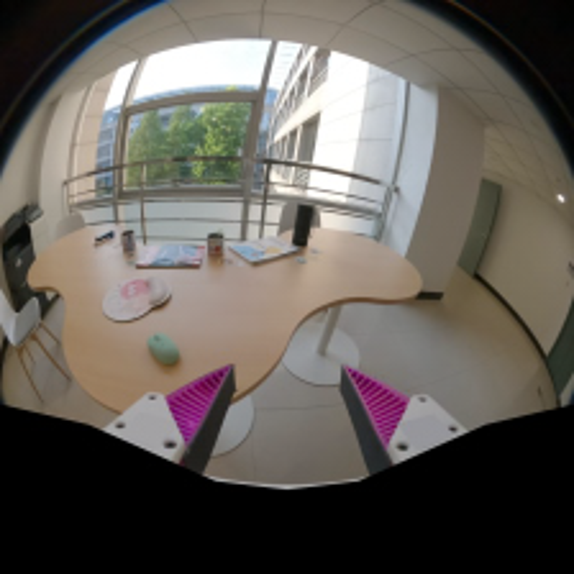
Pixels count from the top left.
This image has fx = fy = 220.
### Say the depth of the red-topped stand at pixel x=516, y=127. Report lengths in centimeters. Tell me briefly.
This photo doesn't show any red-topped stand.

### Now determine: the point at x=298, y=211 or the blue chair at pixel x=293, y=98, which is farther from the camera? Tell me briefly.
I can't answer that: there isn't a blue chair in the photo.

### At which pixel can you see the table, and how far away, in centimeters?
x=244, y=303, 66.1 cm

